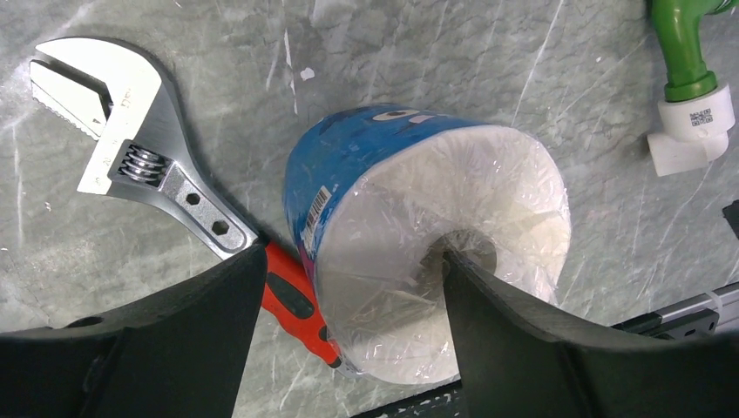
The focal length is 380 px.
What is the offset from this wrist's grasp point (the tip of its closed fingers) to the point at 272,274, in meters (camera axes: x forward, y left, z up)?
(0.066, 0.049, -0.019)

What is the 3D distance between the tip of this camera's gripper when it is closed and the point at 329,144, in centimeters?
5.2

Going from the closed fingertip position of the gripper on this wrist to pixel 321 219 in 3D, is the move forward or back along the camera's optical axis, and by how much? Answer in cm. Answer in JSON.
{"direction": "back", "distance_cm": 2.2}

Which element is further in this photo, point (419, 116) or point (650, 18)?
point (650, 18)

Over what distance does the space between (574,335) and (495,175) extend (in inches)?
2.98

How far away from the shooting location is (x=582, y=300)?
34.2cm

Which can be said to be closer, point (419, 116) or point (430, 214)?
point (430, 214)

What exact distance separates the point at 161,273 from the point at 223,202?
0.187 ft

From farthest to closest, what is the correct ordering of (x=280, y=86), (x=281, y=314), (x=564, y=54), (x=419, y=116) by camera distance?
(x=564, y=54) > (x=281, y=314) > (x=280, y=86) > (x=419, y=116)

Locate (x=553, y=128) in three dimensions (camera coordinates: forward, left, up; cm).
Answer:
(26.5, -13.1, 5.9)

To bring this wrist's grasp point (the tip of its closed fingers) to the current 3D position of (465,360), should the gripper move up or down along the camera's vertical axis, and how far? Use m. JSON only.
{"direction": "down", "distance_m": 0.028}

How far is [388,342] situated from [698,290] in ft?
1.440

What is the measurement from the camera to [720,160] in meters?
0.340

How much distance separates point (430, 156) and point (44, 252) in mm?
198

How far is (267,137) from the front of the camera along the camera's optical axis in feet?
0.668

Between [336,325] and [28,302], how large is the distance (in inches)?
6.87

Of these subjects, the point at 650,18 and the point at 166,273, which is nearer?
the point at 166,273

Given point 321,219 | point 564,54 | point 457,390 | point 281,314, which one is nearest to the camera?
point 321,219

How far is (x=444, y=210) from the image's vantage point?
0.132 metres

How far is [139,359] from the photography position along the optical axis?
0.068 m

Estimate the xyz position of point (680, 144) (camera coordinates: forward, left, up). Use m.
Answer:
(0.267, -0.224, 0.048)

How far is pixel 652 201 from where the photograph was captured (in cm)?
32.8

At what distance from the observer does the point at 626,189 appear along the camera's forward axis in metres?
0.311

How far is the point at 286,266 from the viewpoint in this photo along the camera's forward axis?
217mm

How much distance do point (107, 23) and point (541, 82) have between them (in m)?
0.245

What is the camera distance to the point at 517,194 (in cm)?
14.0

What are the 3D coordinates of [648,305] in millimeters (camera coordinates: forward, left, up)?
(383, -289, -97)
